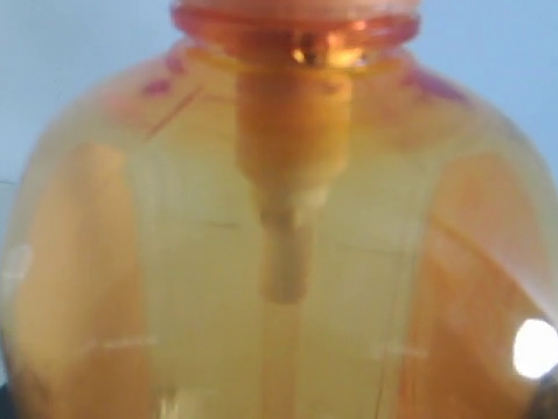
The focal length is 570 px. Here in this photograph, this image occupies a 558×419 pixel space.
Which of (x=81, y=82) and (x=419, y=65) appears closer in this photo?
(x=419, y=65)

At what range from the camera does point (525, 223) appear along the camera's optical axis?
510 millimetres

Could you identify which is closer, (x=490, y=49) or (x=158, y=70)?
(x=490, y=49)

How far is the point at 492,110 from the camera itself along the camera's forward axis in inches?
19.33

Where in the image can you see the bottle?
(290, 294)

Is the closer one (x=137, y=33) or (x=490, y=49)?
(x=490, y=49)

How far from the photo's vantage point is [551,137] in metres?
0.492

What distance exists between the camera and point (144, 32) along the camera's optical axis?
1.705 feet

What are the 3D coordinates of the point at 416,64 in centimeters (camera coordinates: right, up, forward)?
(11.8, 12.5, 49.5)

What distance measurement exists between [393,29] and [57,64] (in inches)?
12.34

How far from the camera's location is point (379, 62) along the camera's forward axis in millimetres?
501

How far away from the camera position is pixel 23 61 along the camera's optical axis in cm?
55.1

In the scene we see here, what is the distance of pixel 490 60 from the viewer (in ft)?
1.547

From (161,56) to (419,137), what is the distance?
24.7cm

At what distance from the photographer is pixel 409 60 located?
495 mm

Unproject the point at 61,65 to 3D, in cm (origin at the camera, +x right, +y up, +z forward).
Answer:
(-20.7, 13.6, 54.7)

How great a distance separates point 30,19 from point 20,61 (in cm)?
4.3

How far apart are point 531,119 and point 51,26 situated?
435 millimetres
